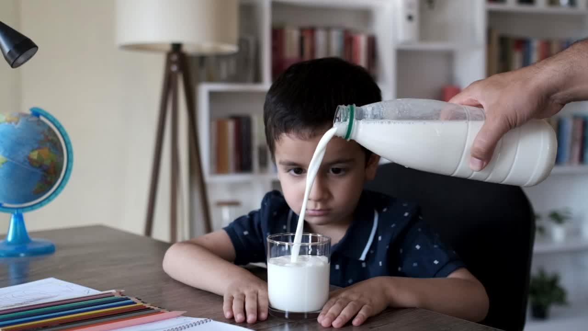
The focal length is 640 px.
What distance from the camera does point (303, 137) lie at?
114 cm

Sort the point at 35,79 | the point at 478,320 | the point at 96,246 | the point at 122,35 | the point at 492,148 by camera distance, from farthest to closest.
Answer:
the point at 35,79 → the point at 122,35 → the point at 96,246 → the point at 478,320 → the point at 492,148

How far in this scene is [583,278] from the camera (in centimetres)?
380

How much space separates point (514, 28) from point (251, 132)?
5.49 feet

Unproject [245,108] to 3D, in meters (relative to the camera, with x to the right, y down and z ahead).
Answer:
(-0.24, -0.28, 3.21)

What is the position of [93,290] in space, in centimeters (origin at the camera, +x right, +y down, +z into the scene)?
(-30, 19, 98)

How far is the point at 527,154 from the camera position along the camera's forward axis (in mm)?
896

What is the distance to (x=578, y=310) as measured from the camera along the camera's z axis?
3.59 metres

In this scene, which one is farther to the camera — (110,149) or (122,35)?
(110,149)

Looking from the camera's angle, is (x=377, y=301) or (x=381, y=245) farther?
(x=381, y=245)

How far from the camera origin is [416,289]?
93 cm

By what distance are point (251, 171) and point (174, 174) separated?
1.42ft

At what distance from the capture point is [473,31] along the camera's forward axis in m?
3.30

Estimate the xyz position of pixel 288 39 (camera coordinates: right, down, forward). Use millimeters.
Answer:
(-25, -602, 3066)

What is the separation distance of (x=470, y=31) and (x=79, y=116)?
202 cm

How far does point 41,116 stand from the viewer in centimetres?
141

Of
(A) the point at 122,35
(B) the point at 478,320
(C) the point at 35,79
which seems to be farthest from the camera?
(C) the point at 35,79

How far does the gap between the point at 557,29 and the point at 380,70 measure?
1.25 meters

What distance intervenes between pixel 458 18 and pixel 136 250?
8.41 ft

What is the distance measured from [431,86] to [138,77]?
1.56m

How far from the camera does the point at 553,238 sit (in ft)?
11.6

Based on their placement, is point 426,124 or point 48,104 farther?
point 48,104

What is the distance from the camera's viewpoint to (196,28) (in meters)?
2.38
